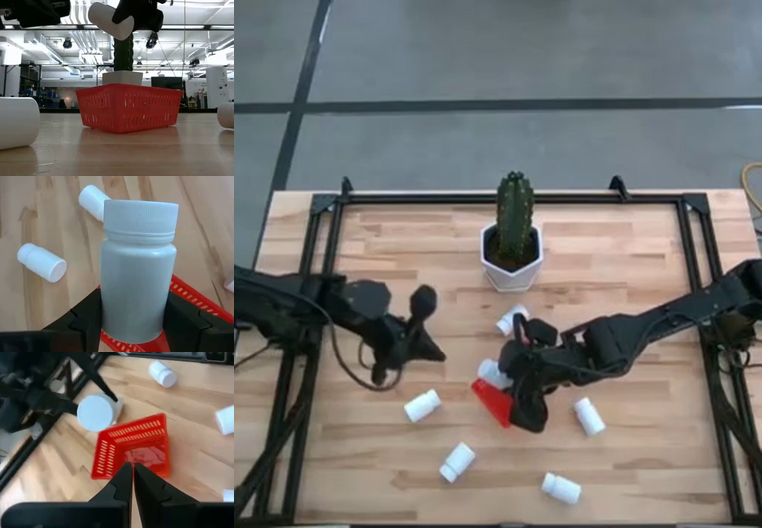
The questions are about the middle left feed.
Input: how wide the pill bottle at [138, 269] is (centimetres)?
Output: 3 centimetres.
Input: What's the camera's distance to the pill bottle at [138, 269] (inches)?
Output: 3 inches.
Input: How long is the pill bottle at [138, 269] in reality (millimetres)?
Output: 68 millimetres.
